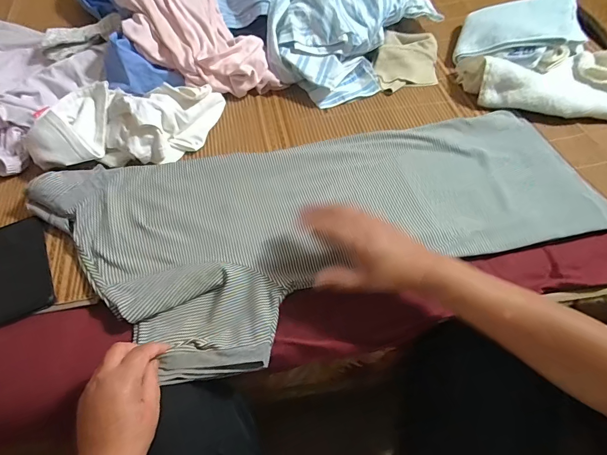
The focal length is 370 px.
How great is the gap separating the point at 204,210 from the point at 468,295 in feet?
1.188

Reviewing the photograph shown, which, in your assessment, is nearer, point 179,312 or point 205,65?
point 179,312

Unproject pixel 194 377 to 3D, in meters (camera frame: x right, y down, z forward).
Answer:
(-0.128, 0.174, 0.421)

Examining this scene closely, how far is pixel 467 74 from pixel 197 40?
0.523 meters

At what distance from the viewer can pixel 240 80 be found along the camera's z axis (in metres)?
0.695

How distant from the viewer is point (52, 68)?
69.1 centimetres

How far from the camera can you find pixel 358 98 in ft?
2.390

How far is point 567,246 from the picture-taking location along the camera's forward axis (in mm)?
543

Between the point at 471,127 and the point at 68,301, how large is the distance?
27.30 inches

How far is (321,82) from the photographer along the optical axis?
684 millimetres

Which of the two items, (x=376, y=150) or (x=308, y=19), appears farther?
(x=308, y=19)

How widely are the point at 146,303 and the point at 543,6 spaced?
90.7 cm

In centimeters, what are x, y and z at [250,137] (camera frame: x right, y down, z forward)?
(-9.7, -16.2, 66.0)

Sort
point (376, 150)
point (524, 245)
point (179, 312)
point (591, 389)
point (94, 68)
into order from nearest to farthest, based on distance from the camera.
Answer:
1. point (591, 389)
2. point (179, 312)
3. point (524, 245)
4. point (376, 150)
5. point (94, 68)

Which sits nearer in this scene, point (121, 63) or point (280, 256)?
point (280, 256)

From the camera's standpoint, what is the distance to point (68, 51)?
2.411 ft

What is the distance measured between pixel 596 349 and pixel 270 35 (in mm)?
684

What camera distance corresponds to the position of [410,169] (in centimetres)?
61.9

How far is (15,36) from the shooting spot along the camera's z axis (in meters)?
0.807

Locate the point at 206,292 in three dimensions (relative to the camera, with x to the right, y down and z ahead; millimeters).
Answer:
(-131, 87, 487)

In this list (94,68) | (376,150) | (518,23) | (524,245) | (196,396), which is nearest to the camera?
(196,396)

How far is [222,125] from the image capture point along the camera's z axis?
67.6 cm

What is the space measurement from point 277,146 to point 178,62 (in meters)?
0.246
